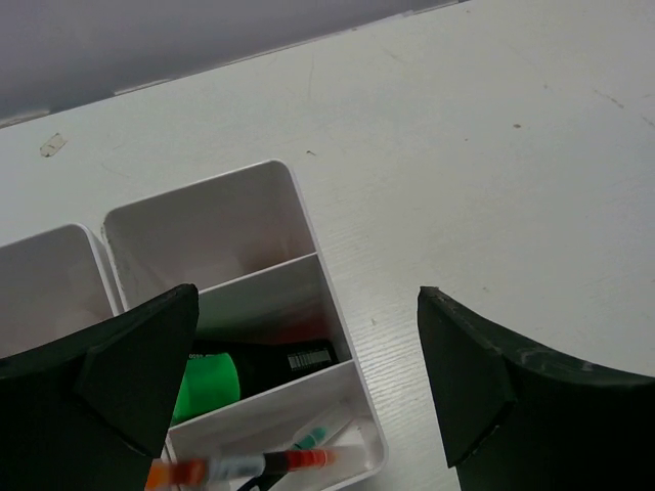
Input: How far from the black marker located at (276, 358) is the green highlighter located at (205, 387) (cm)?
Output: It comes to 4.9 cm.
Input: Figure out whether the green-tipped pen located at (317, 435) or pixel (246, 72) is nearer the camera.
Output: The green-tipped pen located at (317, 435) is closest.
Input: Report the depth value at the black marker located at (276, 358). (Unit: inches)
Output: That's 9.1 in.
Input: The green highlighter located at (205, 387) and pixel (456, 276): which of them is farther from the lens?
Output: Pixel (456, 276) lies farther out.
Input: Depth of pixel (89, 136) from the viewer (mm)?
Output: That's 411 mm.
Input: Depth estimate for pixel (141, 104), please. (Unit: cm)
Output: Somewhere near 43.2 cm.
